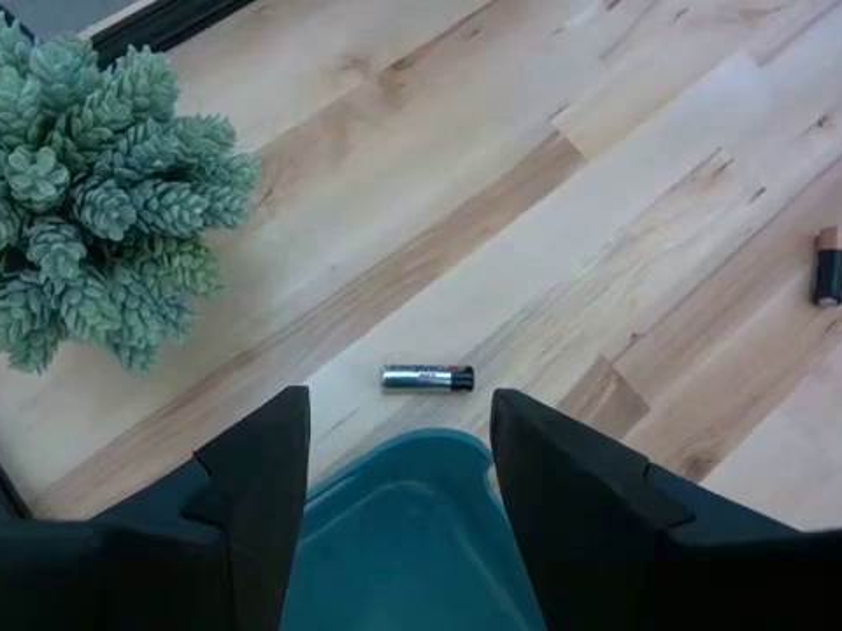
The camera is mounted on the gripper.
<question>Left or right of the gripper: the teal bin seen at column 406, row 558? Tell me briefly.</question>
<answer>Looks like right.</answer>
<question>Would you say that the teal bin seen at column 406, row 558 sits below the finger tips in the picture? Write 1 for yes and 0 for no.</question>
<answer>1.</answer>
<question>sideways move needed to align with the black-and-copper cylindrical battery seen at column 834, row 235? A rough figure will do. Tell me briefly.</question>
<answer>From here, 282 mm to the right.</answer>
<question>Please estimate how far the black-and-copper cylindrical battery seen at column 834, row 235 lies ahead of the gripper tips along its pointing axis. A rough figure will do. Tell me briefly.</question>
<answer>243 mm in the pointing direction.</answer>
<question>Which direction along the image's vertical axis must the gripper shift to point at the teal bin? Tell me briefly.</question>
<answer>Looks like down.</answer>
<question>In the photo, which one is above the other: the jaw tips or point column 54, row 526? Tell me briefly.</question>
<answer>The jaw tips appear above point column 54, row 526 in the photo.</answer>
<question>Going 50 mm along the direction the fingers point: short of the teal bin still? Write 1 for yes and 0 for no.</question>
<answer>1</answer>
